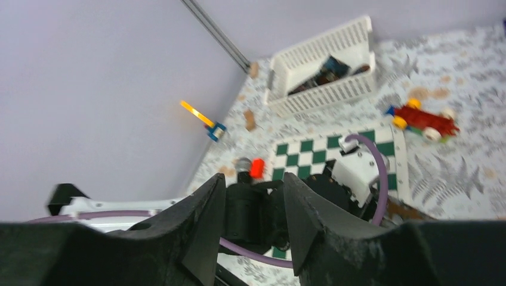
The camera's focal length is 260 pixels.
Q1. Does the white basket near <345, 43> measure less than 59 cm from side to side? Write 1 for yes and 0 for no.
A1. 1

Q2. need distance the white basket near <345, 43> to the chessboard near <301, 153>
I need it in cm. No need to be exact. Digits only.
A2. 34

